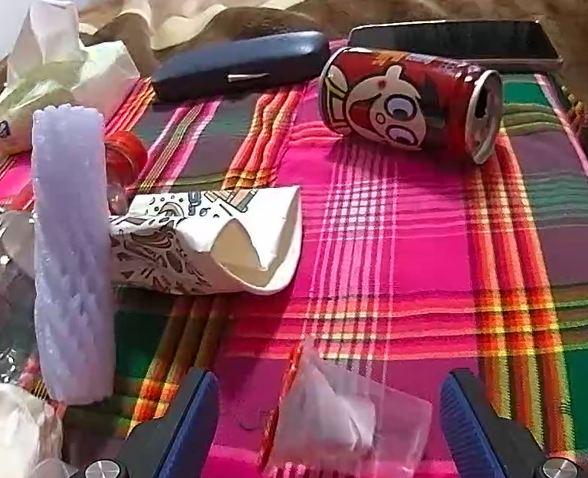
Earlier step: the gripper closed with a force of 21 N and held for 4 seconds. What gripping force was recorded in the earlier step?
The gripping force was 21 N.

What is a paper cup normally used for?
It is used for holding a drink.

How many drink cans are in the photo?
One can

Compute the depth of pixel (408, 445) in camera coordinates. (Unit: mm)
131 millimetres.

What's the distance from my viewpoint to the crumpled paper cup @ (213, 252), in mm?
152 millimetres.

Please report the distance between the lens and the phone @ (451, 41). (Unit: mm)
316 millimetres.

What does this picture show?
A gripper is over a colourful plaid cloth scattered with a red drink can, a crushed paper cup, a dark case, a clear plastic wrapper and other items.

